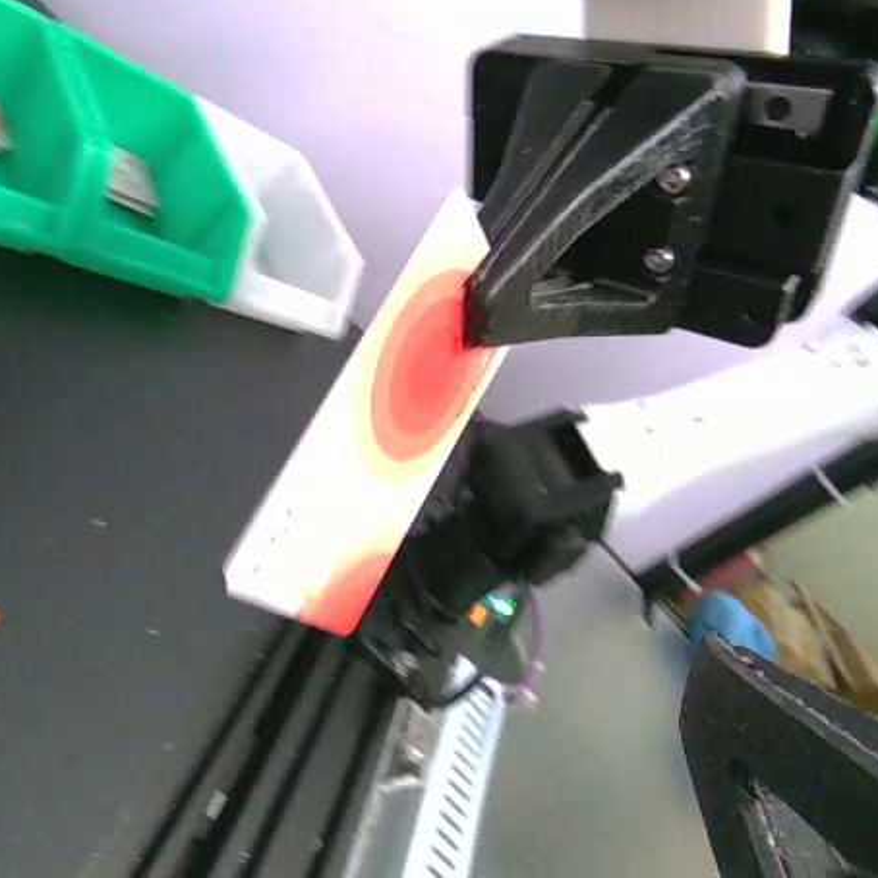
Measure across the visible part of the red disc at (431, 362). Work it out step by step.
True span ≈ 3.6 cm
Opposite edges: (386, 453), (463, 299)
Apparent span = √((463 − 386)² + (453 − 299)²) = 172 px
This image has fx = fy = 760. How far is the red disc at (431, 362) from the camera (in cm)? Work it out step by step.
Distance = focal length × true span ÷ apparent span = 760 × 3.6 ÷ 172 = 15.9 cm
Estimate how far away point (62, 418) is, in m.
0.398
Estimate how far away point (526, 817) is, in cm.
45.0
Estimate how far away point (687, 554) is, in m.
0.774
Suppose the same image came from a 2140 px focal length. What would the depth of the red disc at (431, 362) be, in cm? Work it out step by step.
Distance = focal length × true span ÷ apparent span = 2140 × 3.6 ÷ 172 = 44.8 cm
